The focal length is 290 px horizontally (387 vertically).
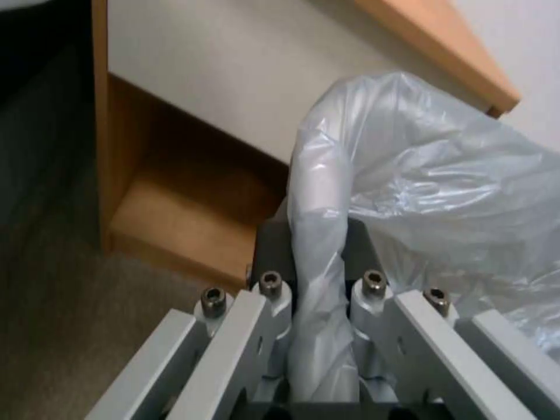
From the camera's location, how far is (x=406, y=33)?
0.662 feet

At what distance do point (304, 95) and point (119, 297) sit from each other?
399mm

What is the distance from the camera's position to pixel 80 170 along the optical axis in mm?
528

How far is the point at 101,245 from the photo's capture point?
483 millimetres

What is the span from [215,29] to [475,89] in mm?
219

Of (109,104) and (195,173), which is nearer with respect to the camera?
(109,104)

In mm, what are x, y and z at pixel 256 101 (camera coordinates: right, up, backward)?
(-23, 80, -277)

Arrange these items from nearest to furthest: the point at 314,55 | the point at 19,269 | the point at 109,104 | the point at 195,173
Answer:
1. the point at 314,55
2. the point at 109,104
3. the point at 19,269
4. the point at 195,173

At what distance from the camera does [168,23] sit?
0.242m

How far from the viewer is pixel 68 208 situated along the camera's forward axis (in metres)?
0.494

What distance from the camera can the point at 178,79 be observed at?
0.887 ft

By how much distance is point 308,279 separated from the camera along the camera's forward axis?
10.2 cm

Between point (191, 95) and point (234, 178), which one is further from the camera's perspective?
point (234, 178)

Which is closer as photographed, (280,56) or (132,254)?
(280,56)

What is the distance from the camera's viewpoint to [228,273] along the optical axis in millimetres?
508

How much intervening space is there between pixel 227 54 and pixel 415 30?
151 millimetres

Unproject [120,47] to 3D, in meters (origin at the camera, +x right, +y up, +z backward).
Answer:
(-0.148, 0.113, -0.262)

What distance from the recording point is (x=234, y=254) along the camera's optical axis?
53.1 centimetres

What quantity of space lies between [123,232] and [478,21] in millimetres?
685

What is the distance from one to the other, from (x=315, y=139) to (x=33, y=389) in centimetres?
47.2

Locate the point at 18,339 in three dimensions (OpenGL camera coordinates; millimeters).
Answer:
(-363, -135, -391)

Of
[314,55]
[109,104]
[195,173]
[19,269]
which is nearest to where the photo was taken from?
[314,55]

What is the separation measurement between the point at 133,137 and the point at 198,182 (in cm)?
15.1
